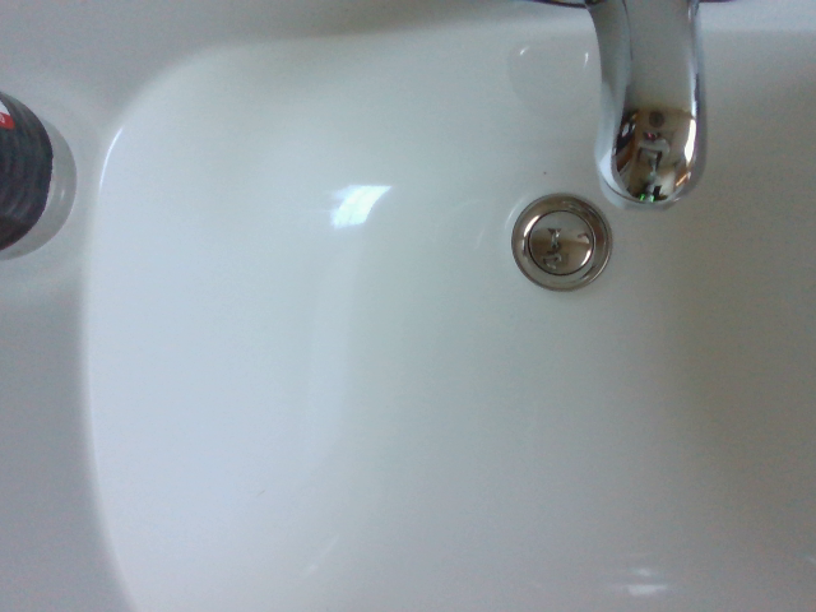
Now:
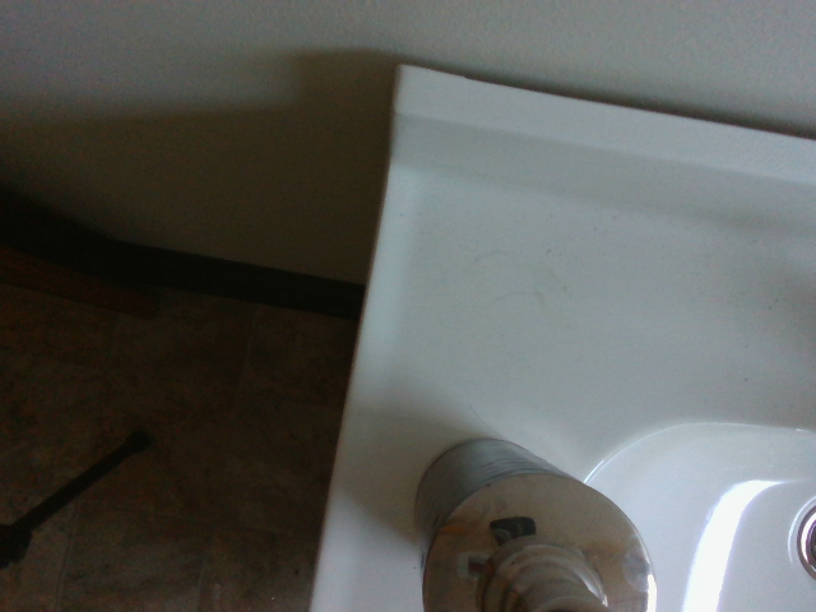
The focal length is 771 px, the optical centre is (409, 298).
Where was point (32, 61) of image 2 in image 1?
out of view
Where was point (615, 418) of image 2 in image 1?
[138, 63]
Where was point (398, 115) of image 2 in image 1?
out of view
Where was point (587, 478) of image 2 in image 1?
[118, 136]
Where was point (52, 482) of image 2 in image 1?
out of view
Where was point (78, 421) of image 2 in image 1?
out of view
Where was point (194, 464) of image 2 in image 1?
hidden
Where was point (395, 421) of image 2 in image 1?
out of view
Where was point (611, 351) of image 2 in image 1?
out of view
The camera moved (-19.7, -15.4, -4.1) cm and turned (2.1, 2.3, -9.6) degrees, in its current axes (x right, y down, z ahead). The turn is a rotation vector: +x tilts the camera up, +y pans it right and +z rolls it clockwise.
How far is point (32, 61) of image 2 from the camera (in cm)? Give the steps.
Same point in image 1: out of view, so can't triangulate
Depth ≈ 40.7 cm
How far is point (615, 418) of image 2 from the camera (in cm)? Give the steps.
Same point in image 1: (138, 63)
Lens distortion: small
Without the rotation = (138, 63) rotated by (-2.1, -2.3, 9.6) degrees = (147, 46)
Parallax in x = 147 - 615 = -468 px
Pixels from centre = 147 - 409 = -262 px
Depth = (focal length × move right - pixels from centre × move ahead) / parallax = (771 × (-19.7) - (-262) × (-4.1)) / (-468) = (-15188.7 - 1074.2) / (-468) = -16262.9 / (-468) = 34.7 cm
